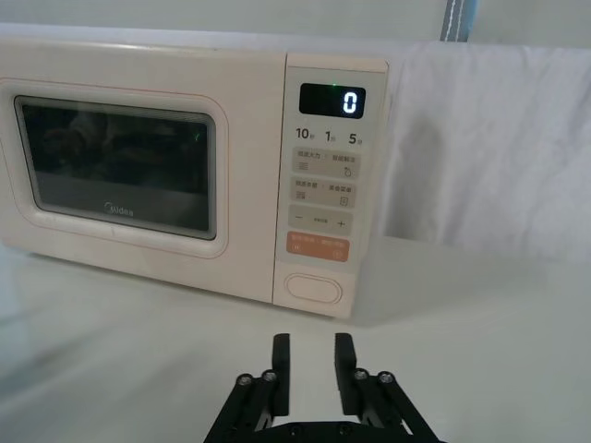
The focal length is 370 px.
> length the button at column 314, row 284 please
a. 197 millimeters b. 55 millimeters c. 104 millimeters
b.
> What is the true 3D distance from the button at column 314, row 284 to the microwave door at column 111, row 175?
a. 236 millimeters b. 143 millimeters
a.
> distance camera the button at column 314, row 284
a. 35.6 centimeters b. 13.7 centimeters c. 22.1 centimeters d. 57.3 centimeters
a.
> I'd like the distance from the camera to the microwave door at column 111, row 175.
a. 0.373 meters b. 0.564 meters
a.
